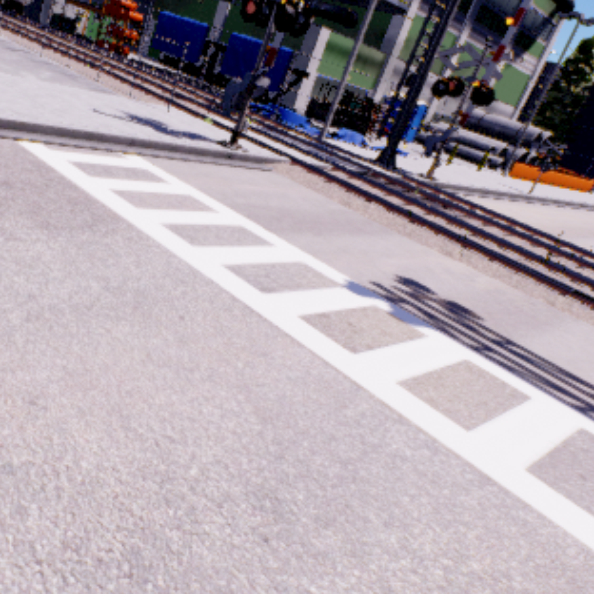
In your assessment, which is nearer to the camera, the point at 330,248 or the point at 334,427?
the point at 334,427

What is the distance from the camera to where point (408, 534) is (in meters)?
4.55

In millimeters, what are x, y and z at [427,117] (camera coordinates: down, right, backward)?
(-14117, 9706, -49672)

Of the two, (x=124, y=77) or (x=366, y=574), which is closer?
(x=366, y=574)

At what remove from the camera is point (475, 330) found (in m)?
9.61

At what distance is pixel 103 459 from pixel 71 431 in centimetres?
33

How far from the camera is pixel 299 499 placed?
14.4ft

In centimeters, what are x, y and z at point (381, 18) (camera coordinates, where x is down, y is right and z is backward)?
(-1899, 543, -4237)

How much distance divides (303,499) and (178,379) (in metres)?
1.47

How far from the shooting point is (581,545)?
17.5 feet

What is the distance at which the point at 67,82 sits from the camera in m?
19.1

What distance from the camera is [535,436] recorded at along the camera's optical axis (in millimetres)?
6910

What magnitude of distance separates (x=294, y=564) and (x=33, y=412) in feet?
6.50

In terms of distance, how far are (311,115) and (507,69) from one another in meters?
27.1

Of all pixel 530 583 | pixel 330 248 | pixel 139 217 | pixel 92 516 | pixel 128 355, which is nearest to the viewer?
pixel 92 516

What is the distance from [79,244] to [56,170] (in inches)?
125

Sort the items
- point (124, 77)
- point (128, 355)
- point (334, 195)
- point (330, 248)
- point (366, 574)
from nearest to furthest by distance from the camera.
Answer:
point (366, 574) → point (128, 355) → point (330, 248) → point (334, 195) → point (124, 77)

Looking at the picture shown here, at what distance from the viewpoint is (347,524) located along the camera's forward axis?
4.37 meters

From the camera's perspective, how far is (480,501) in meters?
5.33

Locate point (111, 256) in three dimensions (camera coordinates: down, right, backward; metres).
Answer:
(-0.50, -2.26, -7.07)

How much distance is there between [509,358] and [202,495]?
19.8 ft

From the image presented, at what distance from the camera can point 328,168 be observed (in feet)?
62.1

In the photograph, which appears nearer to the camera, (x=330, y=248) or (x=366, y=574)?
(x=366, y=574)
